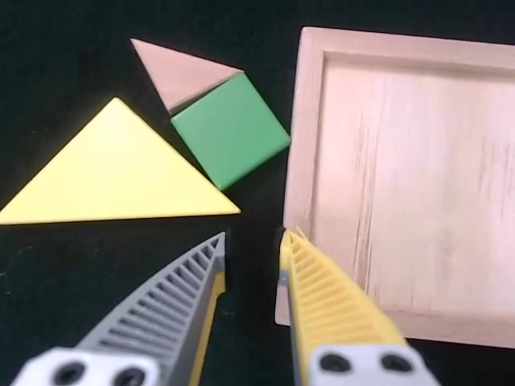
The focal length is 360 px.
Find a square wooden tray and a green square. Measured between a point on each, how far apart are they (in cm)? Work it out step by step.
Square wooden tray: pixel (401, 184), depth ~ 15.8 cm
Green square: pixel (229, 129), depth ~ 15.4 cm
Gap across the image ~ 7.8 cm
Depth gap = 15.8 - 15.4 = 0.4 cm
Straight-line distance = sqrt(gap across the image**2 + depth gap**2) = sqrt(7.8**2 + 0.4**2) = 7.8 cm
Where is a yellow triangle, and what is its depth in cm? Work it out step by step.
Pixel: (117, 170)
Edge pixels: (114, 98), (119, 218)
Apparent size = sqrt((119 - 114)**2 + (218 - 98)**2) = 120 px
Real size ~ 5.4 cm
Distance from the camera = focal length * real size / apparent size = 360 * 5.4 / 120 = 16.2 cm
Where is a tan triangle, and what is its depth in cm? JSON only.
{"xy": [181, 76], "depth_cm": 16.3}
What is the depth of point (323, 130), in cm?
16.1
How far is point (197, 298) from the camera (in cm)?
9.8
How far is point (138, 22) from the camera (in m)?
0.170
